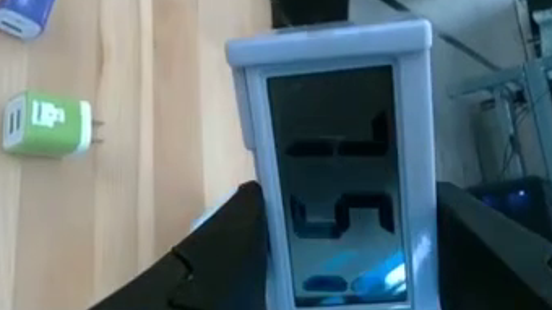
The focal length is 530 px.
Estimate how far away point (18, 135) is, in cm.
29.1
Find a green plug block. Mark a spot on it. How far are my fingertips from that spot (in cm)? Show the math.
Where the fingertips would meet: pixel (355, 207), depth ≈ 10.9 cm
Green plug block: pixel (47, 125), depth ≈ 29.6 cm
Ahead = object depth - fingertip depth = 29.6 - 10.9 = 18.7 cm
Right of the fingertips ≈ -15.5 cm
Down from the fingertips ≈ -1.4 cm
Distance = sqrt(ahead^2 + right^2 + down^2) = sqrt(18.7^2 + (-15.5)^2 + (-1.4)^2) = 24.3 cm
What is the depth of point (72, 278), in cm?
31.7
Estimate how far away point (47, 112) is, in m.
0.297
